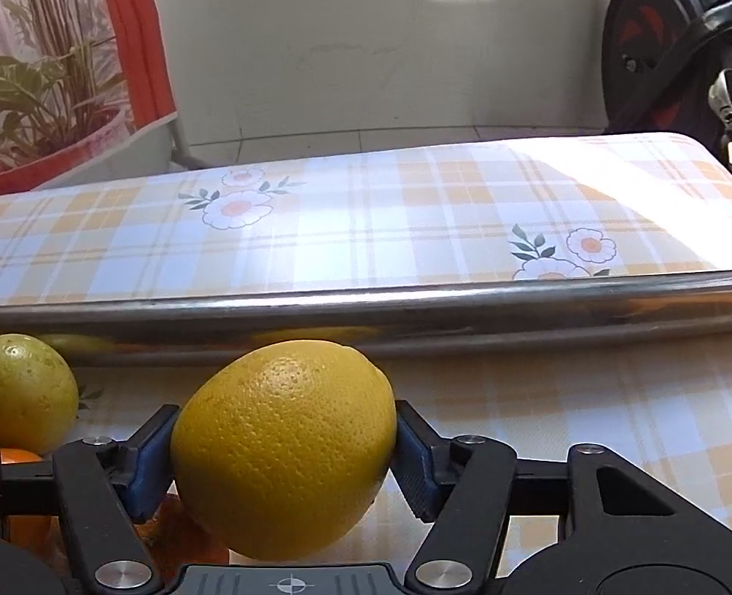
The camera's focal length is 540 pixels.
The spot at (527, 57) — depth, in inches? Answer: about 46.6 in
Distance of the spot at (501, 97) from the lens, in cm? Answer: about 125.7 cm
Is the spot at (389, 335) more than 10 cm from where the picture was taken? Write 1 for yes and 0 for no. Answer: 1
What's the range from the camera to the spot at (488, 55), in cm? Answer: about 118.2 cm
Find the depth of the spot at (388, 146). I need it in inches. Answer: about 49.2 in
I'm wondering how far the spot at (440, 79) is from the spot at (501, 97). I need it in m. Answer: about 0.166 m
